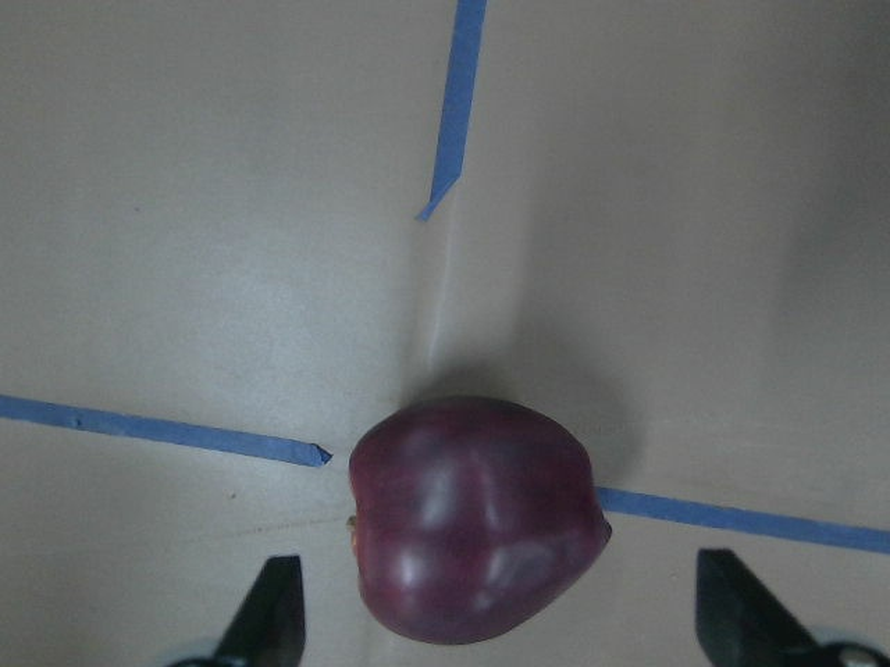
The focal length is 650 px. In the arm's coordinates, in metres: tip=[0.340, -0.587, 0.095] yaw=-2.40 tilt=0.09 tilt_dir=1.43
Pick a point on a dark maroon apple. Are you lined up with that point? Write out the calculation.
Dark maroon apple: pixel (473, 523)
Where the gripper would land: (495, 508)
Offset right in the image ~ -0.006 m
Offset up in the image ~ -0.004 m
Image right, in the arm's axes = (cos(yaw), sin(yaw)) = (cos(-2.40), sin(-2.40)) = (-0.737, -0.675)
Image up, in the arm's axes = (-sin(yaw), cos(yaw)) = (0.675, -0.737)
Move = offset right * image right + offset up * image up = -0.006 * (-0.737, -0.675) + (-0.004) * (0.675, -0.737) = (0.002, 0.007) m
New position = tip + move = (0.340, -0.587) + (0.002, 0.007) = (0.342, -0.580) m
Length of the move = sqrt(0.002**2 + 0.007**2) = 0.007 m
Lined up (within 0.02 m)? 0.007 < 0.02, so yes
